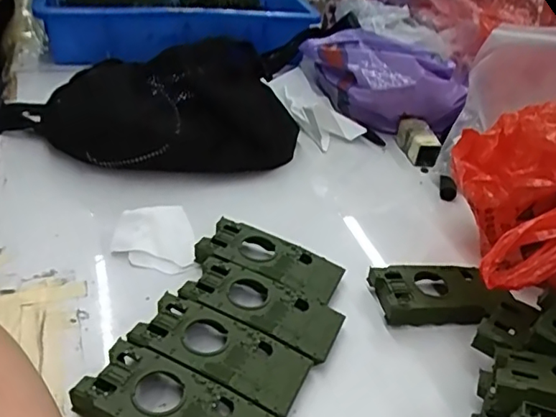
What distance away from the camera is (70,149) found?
551mm

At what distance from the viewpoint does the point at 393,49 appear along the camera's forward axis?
0.610 metres

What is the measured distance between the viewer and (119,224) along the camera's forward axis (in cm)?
42.5

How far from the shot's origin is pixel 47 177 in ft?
1.574

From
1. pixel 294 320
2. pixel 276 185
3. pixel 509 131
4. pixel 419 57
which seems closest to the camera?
pixel 294 320

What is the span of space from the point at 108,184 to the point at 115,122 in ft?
0.353

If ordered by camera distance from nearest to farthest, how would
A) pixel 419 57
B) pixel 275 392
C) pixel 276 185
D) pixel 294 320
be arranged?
pixel 275 392 < pixel 294 320 < pixel 276 185 < pixel 419 57

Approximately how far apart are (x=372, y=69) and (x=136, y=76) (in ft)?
0.817

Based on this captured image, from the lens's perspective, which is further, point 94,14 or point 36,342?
point 94,14

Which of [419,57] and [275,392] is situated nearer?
[275,392]

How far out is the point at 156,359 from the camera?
31.9 centimetres

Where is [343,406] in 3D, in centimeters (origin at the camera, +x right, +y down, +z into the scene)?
(3.9, 11.7, 32.6)

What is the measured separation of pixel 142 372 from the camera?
310 mm

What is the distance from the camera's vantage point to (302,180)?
21.64 inches

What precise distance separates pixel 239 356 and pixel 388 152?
13.33 inches

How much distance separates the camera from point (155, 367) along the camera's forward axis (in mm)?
317

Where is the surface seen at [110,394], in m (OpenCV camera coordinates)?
(-0.090, 0.100, 0.298)

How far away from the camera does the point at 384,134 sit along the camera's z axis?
2.077 feet

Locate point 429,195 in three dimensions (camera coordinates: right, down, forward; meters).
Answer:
(0.149, -0.012, 0.545)

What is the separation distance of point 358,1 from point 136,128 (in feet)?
0.930

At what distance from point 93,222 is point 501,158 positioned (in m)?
0.313

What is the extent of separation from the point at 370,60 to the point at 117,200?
31.7 cm

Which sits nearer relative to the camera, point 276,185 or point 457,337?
point 457,337
